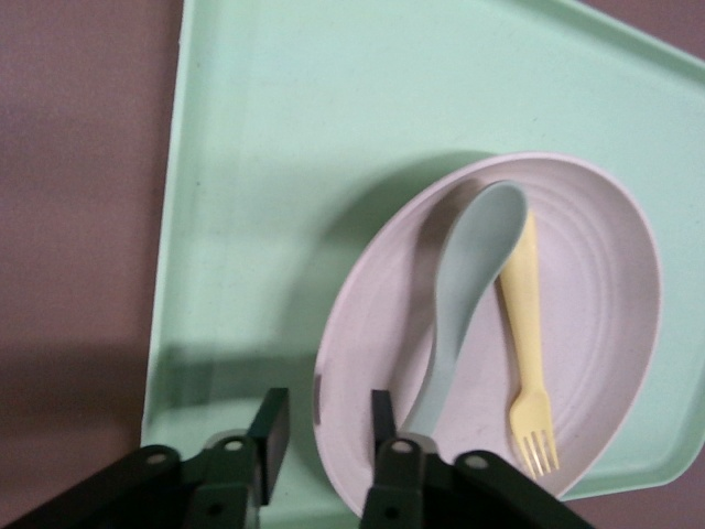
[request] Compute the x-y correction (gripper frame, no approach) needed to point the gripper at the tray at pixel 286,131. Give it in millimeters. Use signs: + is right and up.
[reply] (-16, 115)
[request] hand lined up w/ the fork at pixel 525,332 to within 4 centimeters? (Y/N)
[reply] N.
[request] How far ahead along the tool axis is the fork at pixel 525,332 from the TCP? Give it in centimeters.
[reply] 5.9
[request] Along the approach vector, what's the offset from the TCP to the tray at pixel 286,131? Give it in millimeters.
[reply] 9
